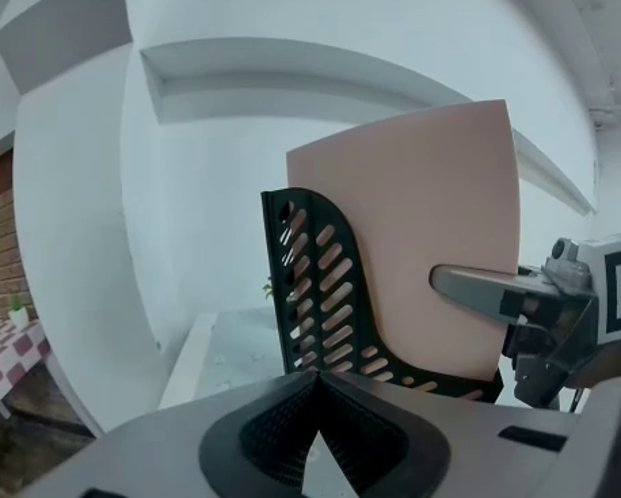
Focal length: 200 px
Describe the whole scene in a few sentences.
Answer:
A wrist or hand-held camera looks out over a gripper toward a white wall with a long recessed ledge. In front of it is a dark green slotted piece against a flat, pale pink panel, with a grey mechanical part on the right. On the left, a checked cloth and a patch of brick wall can be seen.
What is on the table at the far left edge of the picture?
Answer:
A small potted plant
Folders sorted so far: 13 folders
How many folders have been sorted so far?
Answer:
13 folders
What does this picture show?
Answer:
A gripper's view of a dark slotted piece and a pale pink panel in a white-walled room.
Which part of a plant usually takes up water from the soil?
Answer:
The roots
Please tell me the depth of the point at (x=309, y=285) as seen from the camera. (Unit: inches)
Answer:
9.0 in
